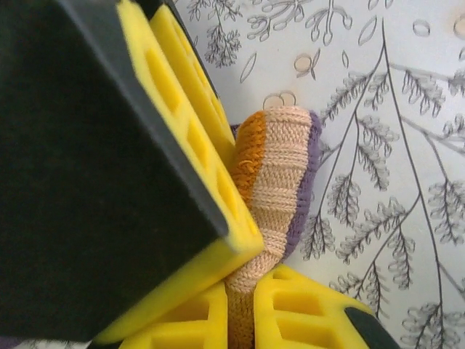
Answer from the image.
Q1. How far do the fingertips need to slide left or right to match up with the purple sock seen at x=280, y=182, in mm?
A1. 11 right

